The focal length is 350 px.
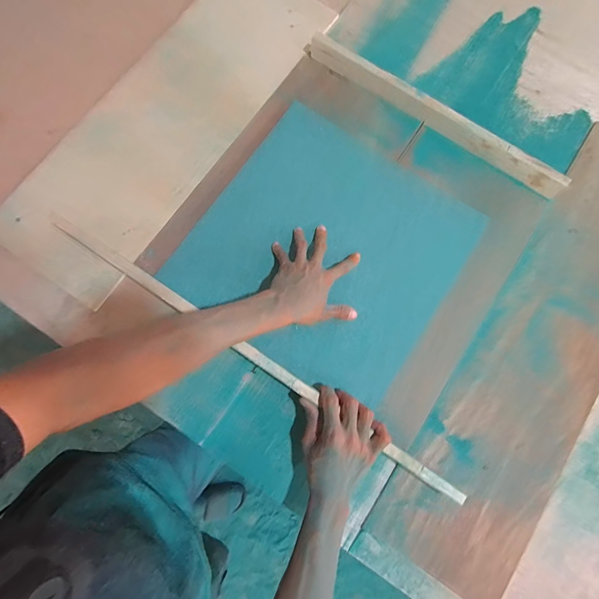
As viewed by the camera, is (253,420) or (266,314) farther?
(253,420)

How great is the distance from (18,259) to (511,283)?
0.82 metres

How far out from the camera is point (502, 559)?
0.50m

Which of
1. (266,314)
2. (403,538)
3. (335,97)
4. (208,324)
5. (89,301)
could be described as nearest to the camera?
(208,324)

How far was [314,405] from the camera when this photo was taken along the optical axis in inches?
19.49

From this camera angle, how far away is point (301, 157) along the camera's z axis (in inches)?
23.59

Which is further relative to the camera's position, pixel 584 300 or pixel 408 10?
pixel 408 10

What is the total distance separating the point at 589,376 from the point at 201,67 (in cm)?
84.8

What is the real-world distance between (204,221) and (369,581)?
1332mm

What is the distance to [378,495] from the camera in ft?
1.72

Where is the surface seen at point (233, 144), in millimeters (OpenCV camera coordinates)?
(-117, -276, 632)

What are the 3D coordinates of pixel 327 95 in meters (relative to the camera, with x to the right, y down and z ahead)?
(0.053, -0.381, 0.656)

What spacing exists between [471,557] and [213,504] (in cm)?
95.6

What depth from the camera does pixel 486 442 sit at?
535 mm

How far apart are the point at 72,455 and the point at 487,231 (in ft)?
2.53

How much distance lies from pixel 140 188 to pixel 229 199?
0.16 meters

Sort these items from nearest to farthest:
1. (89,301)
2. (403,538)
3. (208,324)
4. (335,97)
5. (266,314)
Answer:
(208,324) < (266,314) < (403,538) < (89,301) < (335,97)

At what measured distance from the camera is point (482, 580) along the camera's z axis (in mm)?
497

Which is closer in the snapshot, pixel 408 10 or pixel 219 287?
pixel 219 287

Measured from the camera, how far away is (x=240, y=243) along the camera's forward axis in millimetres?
586

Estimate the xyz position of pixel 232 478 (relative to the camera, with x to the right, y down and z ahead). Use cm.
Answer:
(-23.2, 62.7, 124.2)

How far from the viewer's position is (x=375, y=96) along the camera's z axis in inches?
25.39

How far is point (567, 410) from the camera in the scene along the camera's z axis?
540 mm
